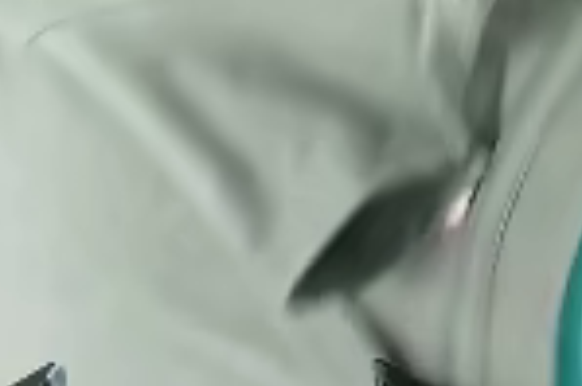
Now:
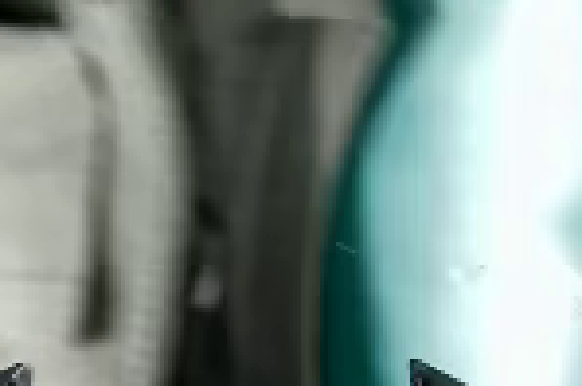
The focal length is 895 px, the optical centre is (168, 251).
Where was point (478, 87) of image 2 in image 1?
out of view
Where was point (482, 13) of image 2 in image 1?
out of view
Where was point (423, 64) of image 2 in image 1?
out of view
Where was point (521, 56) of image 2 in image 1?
out of view
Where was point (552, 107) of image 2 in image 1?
out of view
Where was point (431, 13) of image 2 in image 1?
out of view
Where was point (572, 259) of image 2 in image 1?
out of view
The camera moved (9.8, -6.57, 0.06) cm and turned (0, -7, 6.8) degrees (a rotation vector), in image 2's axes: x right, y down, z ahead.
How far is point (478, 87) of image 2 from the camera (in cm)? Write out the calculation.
Match in image 1: out of view, so can't triangulate
Depth by eye ≈ 21.3 cm
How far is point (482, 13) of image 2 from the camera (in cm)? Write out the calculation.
Match in image 1: out of view, so can't triangulate
Depth by eye ≈ 20.8 cm
